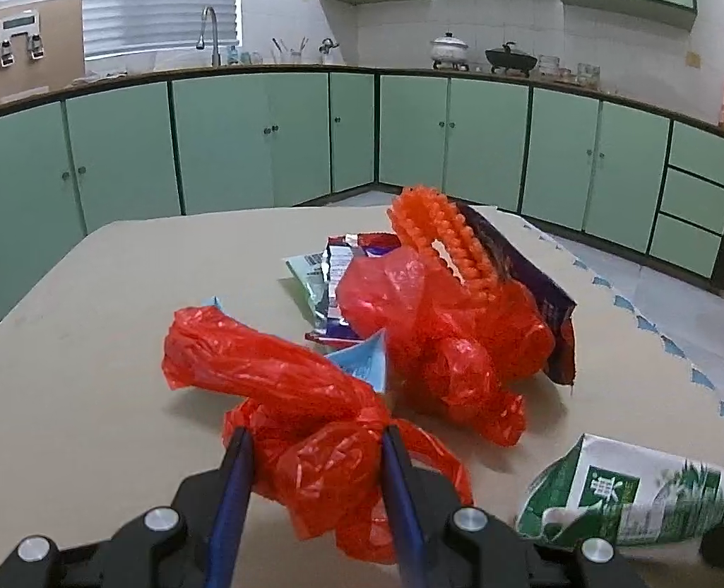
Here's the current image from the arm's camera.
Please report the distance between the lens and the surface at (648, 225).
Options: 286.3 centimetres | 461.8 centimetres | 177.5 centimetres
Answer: 177.5 centimetres
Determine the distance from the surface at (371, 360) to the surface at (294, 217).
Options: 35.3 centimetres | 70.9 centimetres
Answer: 35.3 centimetres
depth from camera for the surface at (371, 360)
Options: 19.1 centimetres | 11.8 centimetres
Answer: 19.1 centimetres
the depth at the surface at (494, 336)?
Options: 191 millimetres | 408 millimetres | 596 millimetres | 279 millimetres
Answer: 191 millimetres
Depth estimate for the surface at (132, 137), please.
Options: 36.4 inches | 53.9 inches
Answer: 53.9 inches
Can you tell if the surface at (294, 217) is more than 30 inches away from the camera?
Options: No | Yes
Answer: No
